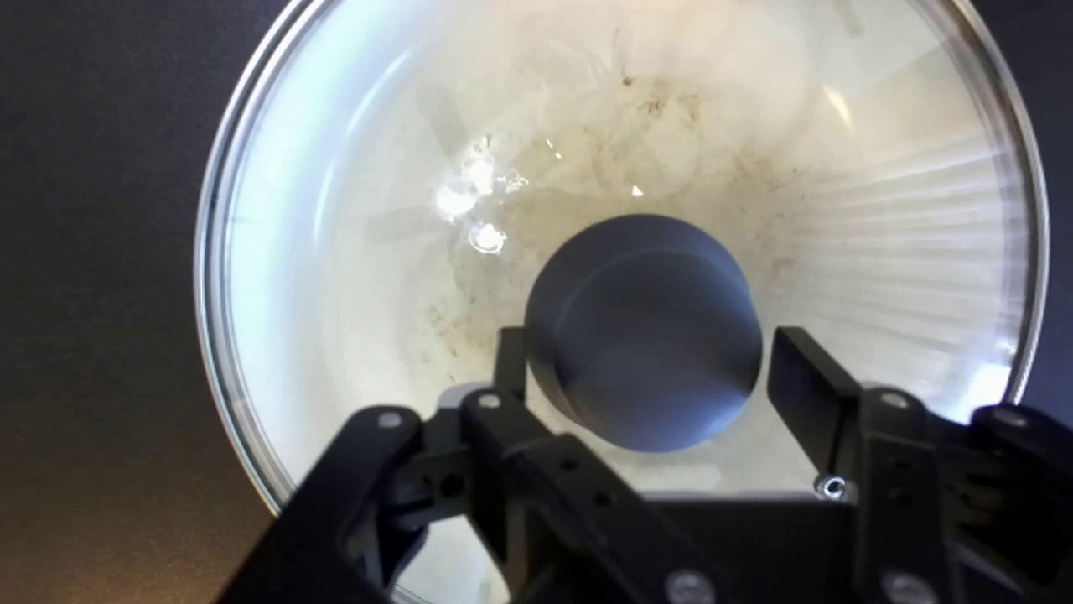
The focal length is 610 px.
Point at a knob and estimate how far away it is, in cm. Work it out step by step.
Position in the image: (645, 336)
Endpoints: (544, 267), (750, 394)
Size in pixels = √((750 - 544)² + (394 - 267)²) = 242 px
Actual size ≈ 6.5 cm
Distance from the camera = focal length · actual size / size in pixels = 610 · 6.5 / 242 = 16.4 cm
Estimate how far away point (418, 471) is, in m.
0.112
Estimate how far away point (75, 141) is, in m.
0.250
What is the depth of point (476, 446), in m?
0.112
